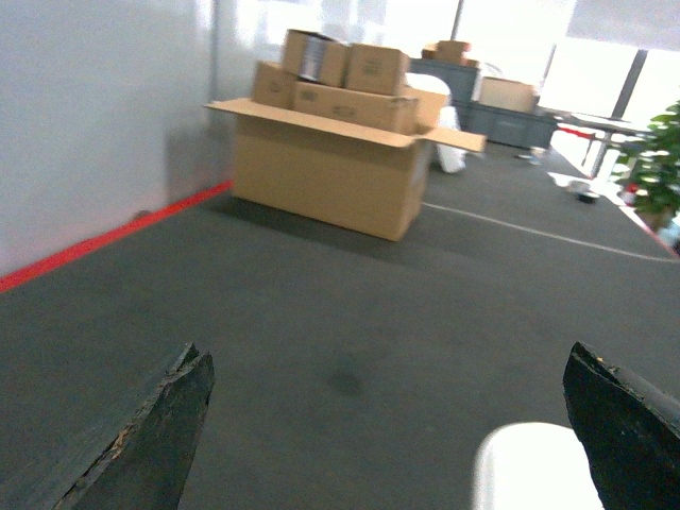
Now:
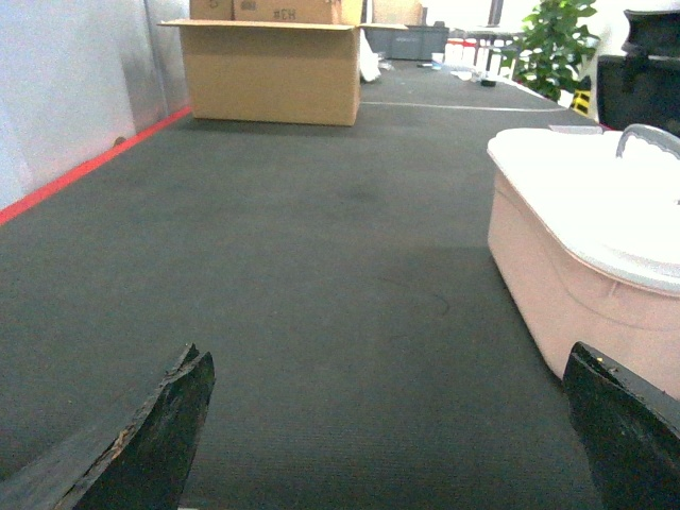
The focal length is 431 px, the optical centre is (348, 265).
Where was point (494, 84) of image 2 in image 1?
[594, 201]
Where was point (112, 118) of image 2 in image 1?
[137, 190]
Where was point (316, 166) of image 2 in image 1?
[319, 305]
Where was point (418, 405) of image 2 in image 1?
out of view
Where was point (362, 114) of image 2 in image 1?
[418, 223]
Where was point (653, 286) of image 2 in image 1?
out of view
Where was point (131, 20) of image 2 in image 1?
[189, 94]
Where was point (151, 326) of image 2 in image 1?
out of view
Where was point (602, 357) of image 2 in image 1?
on the gripper
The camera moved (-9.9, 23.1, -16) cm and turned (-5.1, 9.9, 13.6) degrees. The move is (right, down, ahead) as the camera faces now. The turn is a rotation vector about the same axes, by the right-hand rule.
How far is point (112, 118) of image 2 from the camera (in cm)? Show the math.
Same point in image 1: (137, 190)
Lens distortion: small
With the camera's turn undone = (137, 190) rotated by (5.1, -9.9, -13.6) degrees = (12, 208)
Parallax in x = 12 - 112 = -100 px
Pixels from centre = 12 - 348 = -336 px
Depth = (focal length × move right - pixels from centre × move ahead) / parallax = (431 × (-9.9) - (-336) × (-16)) / (-100) = (-4266.9 - 5376) / (-100) = -9642.9 / (-100) = 96.4 cm
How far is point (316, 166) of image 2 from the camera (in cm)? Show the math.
Same point in image 1: (319, 305)
Lens distortion: small
With the camera's turn undone = (319, 305) rotated by (5.1, -9.9, -13.6) degrees = (250, 282)
Parallax in y = 282 - 166 = 116 px
Pixels from centre = 282 - 265 = 17 px
Depth = (focal length × move down - pixels from centre × move ahead) / parallax = (431 × 23.1 - 17 × (-16)) / 116 = (9956.1 - (-272)) / 116 = 10228.1 / 116 = 88.2 cm
